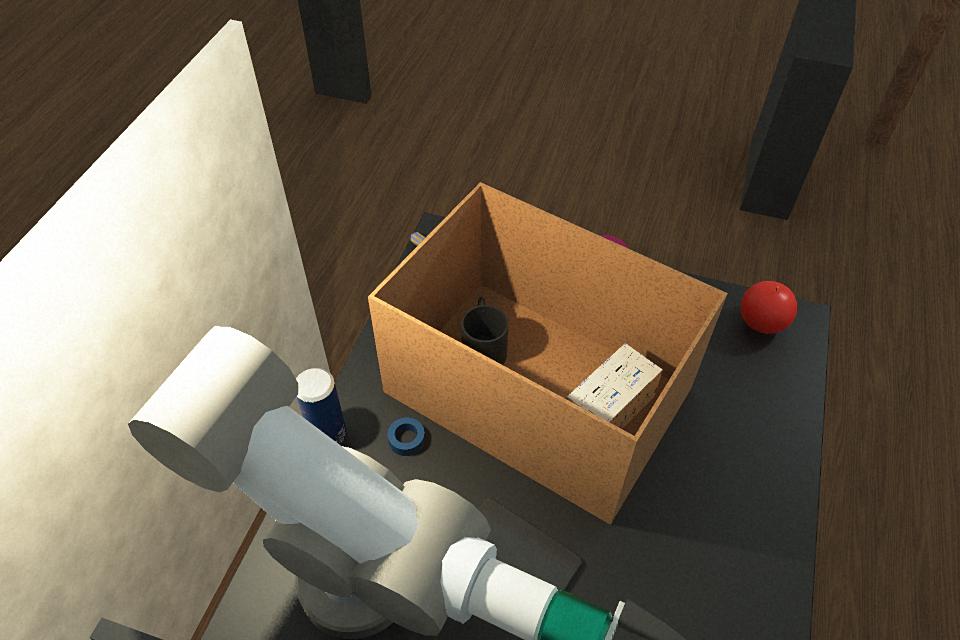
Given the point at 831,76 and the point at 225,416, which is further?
the point at 831,76

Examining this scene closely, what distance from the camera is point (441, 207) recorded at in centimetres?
238.7

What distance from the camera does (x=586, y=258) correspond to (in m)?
1.119

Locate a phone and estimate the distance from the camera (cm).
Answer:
[529, 546], 102.7 cm

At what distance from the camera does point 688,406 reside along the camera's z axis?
1.170m

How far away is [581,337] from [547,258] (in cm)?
15.3

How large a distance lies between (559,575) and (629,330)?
14.60 inches

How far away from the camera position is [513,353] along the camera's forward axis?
4.020 ft

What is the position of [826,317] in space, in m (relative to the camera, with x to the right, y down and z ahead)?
(0.557, -0.004, 1.276)

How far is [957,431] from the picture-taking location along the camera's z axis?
191.3 cm

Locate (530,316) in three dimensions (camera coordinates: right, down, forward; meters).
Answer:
(0.081, -0.006, 1.271)

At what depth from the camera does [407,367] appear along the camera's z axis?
1.083 metres

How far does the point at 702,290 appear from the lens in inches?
40.65

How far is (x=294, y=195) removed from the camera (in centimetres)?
241.7

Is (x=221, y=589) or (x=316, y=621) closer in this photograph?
(x=316, y=621)

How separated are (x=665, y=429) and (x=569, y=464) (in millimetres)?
194

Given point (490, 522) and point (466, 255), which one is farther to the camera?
point (466, 255)

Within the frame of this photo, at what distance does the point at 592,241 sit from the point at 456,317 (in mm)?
283

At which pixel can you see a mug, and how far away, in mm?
(486, 328), 1226 mm
